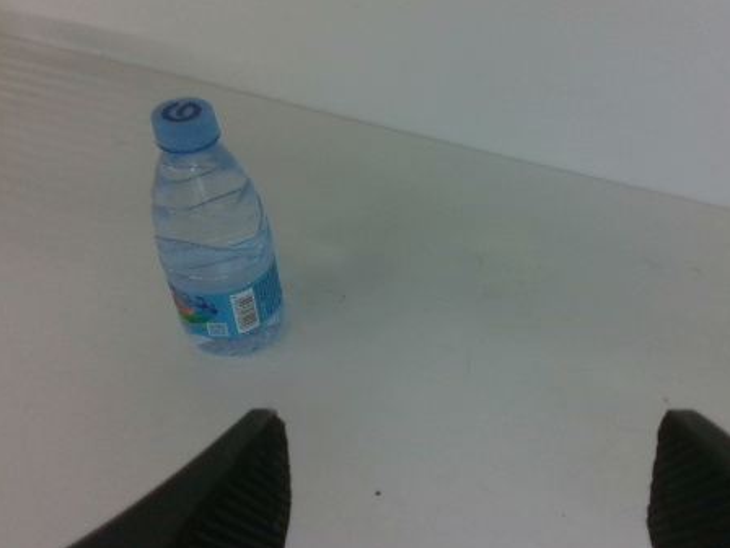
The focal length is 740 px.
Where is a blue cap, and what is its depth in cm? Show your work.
Location: (184, 114)
Opposite edges: (155, 131), (216, 118)
Span in the image = √((216 − 155)² + (131 − 118)²) = 62 px
Actual span ≈ 3.0 cm
Distance = focal length × actual span / span in the image = 740 × 3.0 / 62 = 35.8 cm
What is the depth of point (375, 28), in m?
0.623
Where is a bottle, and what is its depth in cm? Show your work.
Location: (214, 238)
Opposite edges: (155, 240), (264, 212)
Span in the image = √((264 − 155)² + (240 − 212)²) = 113 px
Actual span ≈ 6.1 cm
Distance = focal length × actual span / span in the image = 740 × 6.1 / 113 = 39.9 cm
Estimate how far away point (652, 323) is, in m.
0.509
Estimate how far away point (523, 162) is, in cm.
64.5
